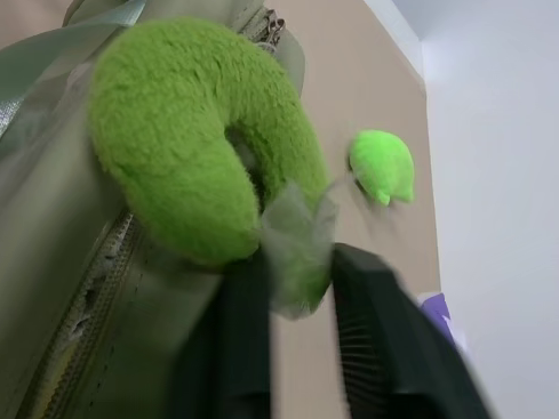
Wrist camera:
Point (137,111) has a depth from the camera of 8.0 centimetres.
The picture puts the keychain at (383,164) at a depth of 46.5 centimetres.
In this image, the depth of point (94,300) is roughly 9.5 centimetres.
Along the camera's viewing axis, point (364,7) is 68.7 centimetres out.
Point (182,289) sits 10.3 centimetres from the camera.
The depth offset of point (285,73) relative to point (402,324) is 3.3 centimetres.
